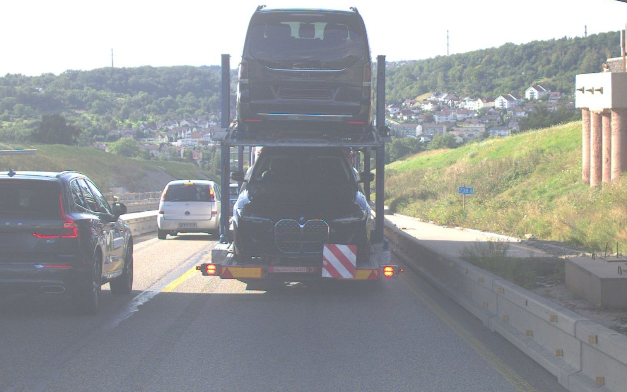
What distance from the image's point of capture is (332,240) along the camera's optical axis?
1665cm

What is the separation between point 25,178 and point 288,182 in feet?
15.4

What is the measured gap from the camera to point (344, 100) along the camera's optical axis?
17368 mm

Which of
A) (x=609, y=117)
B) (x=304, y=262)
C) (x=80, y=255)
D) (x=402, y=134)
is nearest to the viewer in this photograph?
(x=80, y=255)

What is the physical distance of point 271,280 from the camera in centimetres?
1677

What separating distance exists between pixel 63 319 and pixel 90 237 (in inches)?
41.7

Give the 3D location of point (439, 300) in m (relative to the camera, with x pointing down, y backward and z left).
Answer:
(1.33, -17.01, -1.62)

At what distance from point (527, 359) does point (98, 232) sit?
4799 millimetres

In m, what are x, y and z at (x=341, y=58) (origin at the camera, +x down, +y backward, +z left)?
(-1.78, -17.29, -0.37)

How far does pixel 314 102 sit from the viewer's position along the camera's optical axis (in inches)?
683

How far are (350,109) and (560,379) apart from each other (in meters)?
7.58

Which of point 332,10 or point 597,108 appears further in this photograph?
point 597,108

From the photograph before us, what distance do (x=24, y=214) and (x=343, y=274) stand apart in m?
4.65

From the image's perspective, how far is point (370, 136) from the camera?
17714 millimetres

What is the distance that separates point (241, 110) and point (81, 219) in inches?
275

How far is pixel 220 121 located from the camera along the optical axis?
17.3m

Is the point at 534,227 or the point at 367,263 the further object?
the point at 534,227

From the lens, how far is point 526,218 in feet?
141

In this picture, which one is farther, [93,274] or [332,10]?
[332,10]

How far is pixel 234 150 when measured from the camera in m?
20.3

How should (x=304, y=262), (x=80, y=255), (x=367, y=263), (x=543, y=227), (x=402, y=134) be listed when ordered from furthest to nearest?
(x=543, y=227) → (x=304, y=262) → (x=402, y=134) → (x=367, y=263) → (x=80, y=255)

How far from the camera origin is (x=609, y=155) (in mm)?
48647

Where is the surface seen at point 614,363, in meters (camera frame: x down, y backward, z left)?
(1.10, -8.78, -2.00)
